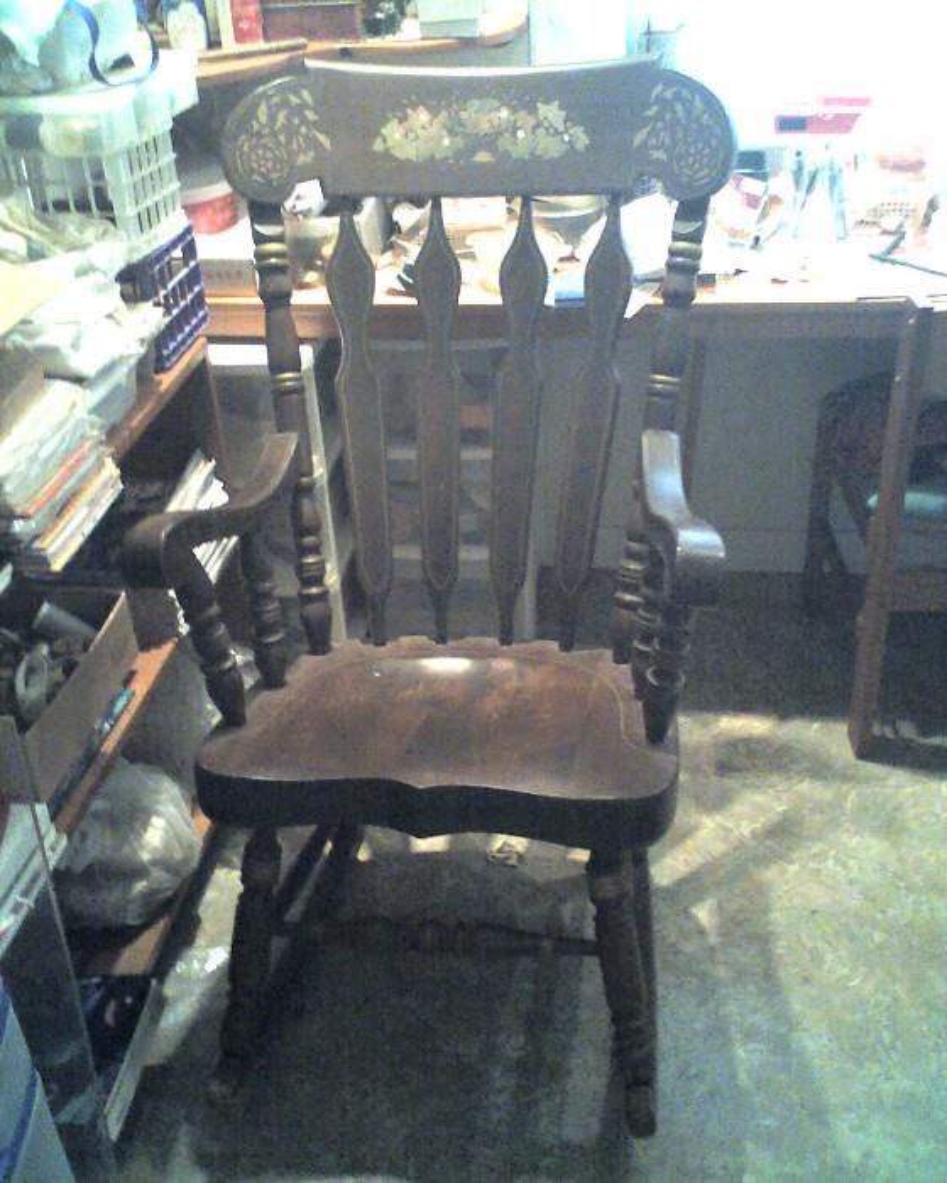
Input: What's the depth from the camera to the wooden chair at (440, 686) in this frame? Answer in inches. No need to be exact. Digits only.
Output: 83
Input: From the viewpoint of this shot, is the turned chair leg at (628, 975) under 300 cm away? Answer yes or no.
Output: yes
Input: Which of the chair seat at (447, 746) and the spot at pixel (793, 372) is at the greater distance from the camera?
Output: spot at pixel (793, 372)
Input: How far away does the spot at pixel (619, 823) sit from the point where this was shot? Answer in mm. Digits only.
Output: 1884
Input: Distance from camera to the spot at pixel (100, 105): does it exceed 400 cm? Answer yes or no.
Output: no
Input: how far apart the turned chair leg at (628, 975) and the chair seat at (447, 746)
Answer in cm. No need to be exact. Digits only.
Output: 34
